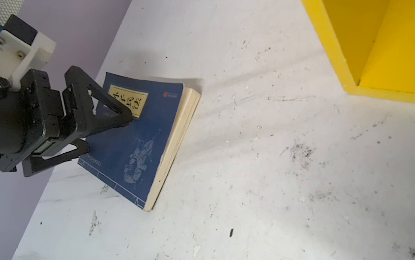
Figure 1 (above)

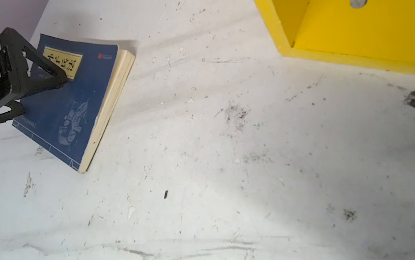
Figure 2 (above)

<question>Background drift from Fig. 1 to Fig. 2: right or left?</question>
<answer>left</answer>
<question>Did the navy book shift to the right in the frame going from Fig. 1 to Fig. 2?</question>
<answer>no</answer>
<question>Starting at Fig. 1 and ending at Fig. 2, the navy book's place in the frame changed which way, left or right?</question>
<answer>left</answer>
